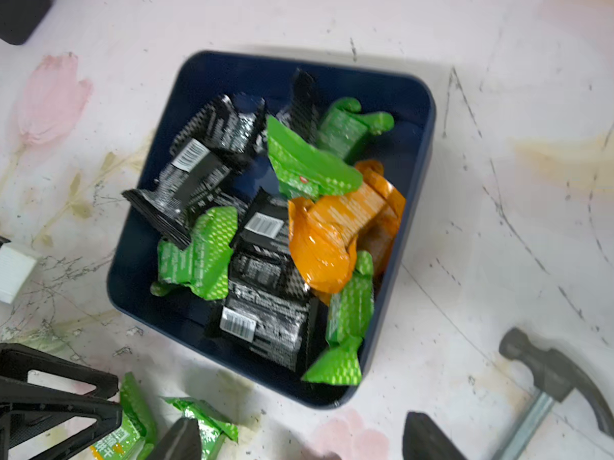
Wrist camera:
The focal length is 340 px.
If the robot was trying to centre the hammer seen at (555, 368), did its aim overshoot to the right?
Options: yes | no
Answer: no
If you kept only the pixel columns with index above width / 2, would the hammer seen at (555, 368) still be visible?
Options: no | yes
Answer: yes
